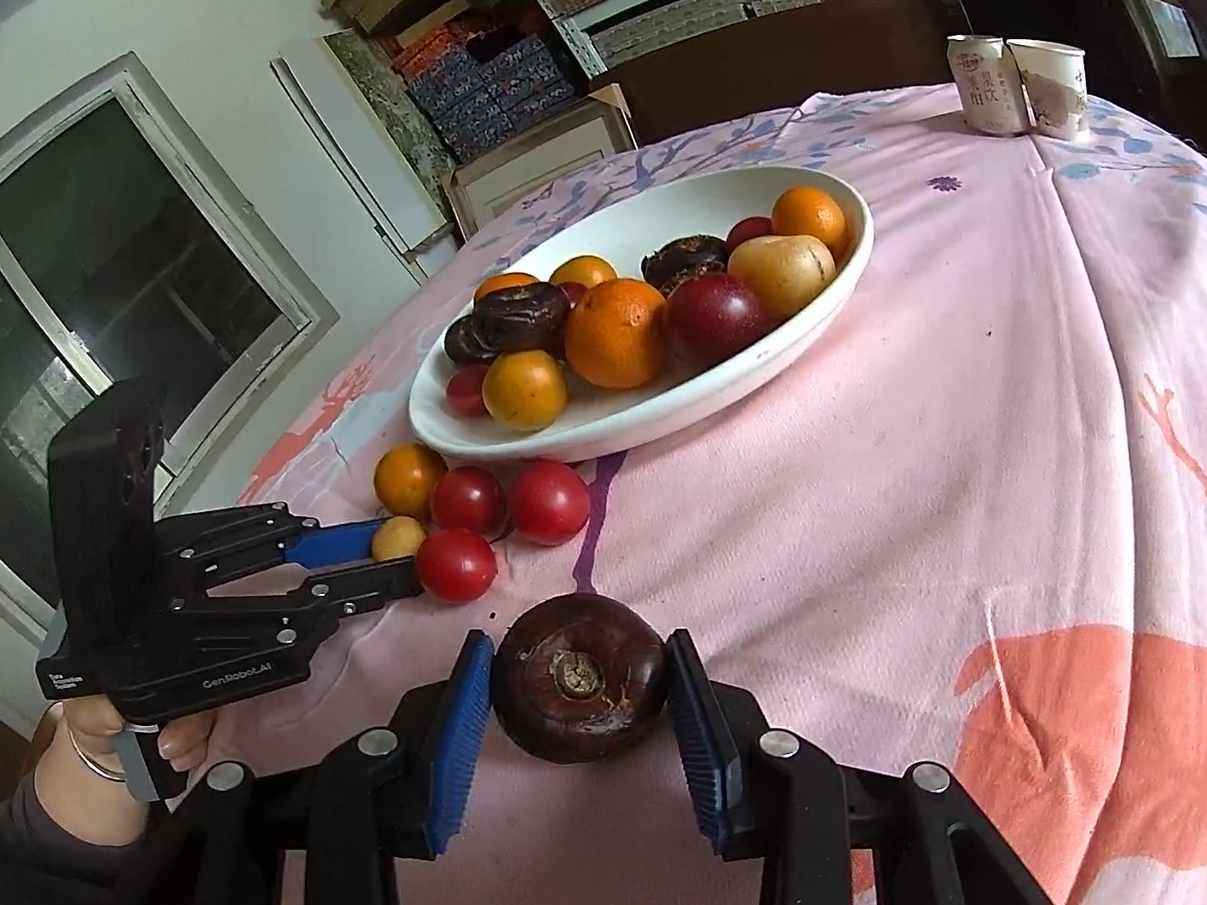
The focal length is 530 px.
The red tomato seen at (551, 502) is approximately 2.9 cm in width.
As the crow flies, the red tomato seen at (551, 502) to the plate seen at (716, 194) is 24.7 cm.
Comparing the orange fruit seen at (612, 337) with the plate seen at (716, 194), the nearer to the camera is the orange fruit.
